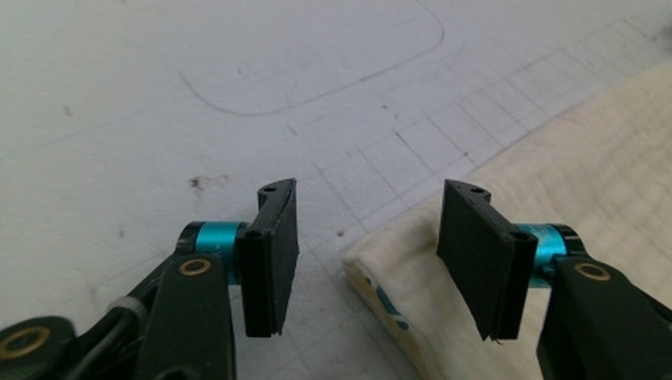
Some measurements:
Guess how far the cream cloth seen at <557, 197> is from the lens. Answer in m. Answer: The depth is 0.138 metres.
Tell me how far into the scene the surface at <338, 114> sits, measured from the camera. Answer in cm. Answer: Roughly 14.5 centimetres from the viewpoint.
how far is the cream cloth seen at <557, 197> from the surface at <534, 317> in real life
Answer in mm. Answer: Estimated: 65 millimetres.
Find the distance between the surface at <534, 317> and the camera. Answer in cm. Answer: Estimated at 9.3 centimetres.
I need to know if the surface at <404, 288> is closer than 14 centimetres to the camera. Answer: yes
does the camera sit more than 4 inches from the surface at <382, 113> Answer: yes
